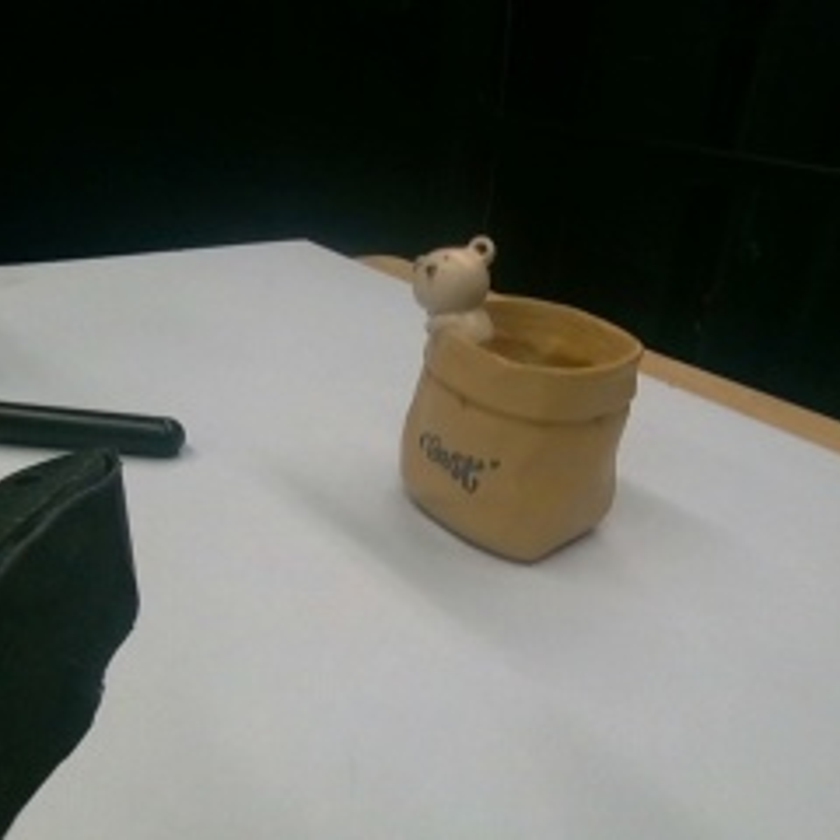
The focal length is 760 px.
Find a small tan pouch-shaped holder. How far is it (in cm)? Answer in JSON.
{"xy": [519, 411], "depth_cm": 25.3}
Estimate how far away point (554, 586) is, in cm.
27.0
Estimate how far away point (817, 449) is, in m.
0.395
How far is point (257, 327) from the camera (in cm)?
48.5
